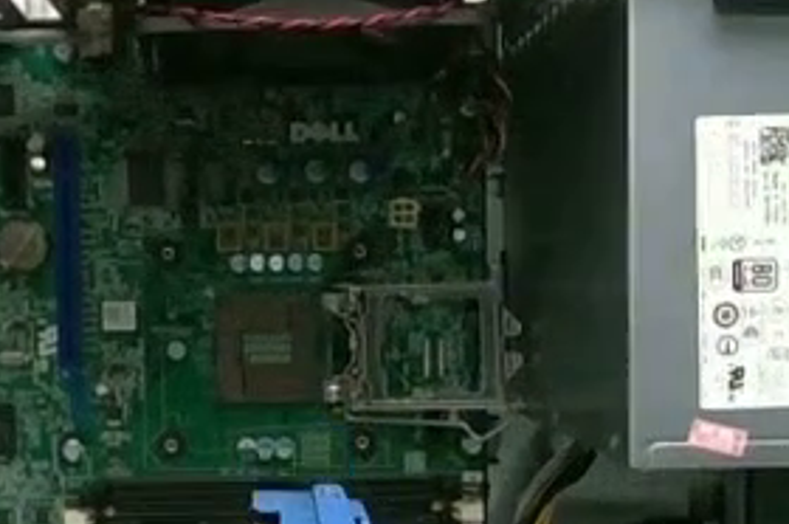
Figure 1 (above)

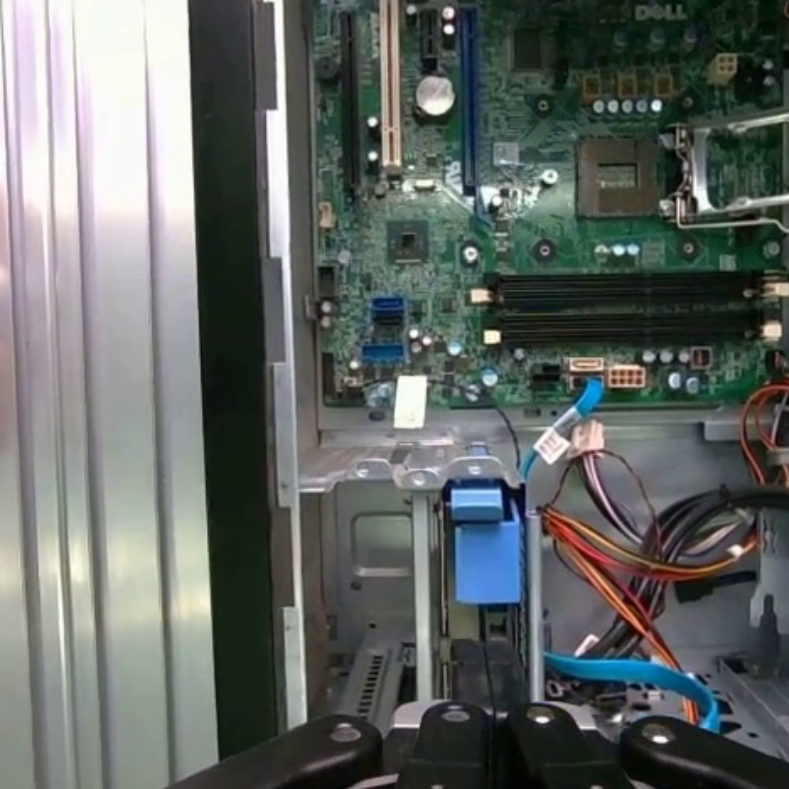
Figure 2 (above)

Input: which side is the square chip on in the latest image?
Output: right
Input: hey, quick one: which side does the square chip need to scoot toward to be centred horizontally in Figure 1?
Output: right
